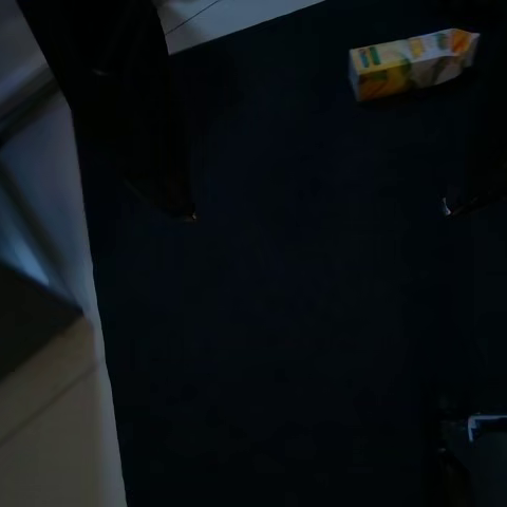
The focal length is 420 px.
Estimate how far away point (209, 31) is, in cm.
98.0
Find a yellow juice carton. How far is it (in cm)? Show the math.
Pixel: (387, 69)
Opposite edges: (349, 77), (474, 50)
Span in the image = sqrt((474 - 349)^2 + (77 - 50)^2) = 128 px
Actual span: about 21.5 cm
Distance from the camera = focal length * actual span / span in the image = 420 * 21.5 / 128 = 70.5 cm
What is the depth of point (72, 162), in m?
0.88
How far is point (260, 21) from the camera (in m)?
1.01
